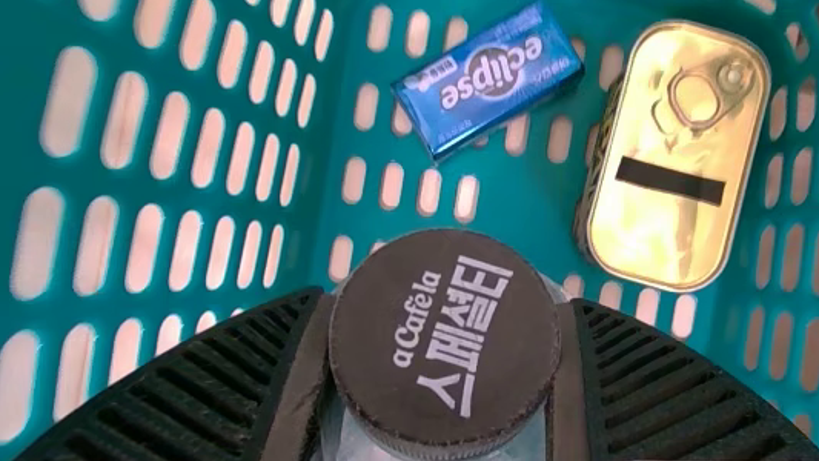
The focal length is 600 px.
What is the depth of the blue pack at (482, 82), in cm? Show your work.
Physical span ≈ 7.5 cm
Endpoints: (414, 121), (566, 35)
Span in pixels = √((566 - 414)² + (121 - 35)²) = 175 px
Depth = focal length · physical span / span in pixels = 600 · 7.5 / 175 = 25.7 cm
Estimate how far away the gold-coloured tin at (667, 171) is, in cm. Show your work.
Physical span ≈ 10.1 cm
Endpoints: (640, 281), (704, 28)
Span in pixels = √((704 - 640)² + (281 - 28)²) = 261 px
Depth = focal length · physical span / span in pixels = 600 · 10.1 / 261 = 23.2 cm
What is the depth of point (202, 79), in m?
0.18
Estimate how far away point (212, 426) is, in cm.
8.3
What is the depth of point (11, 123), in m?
0.12
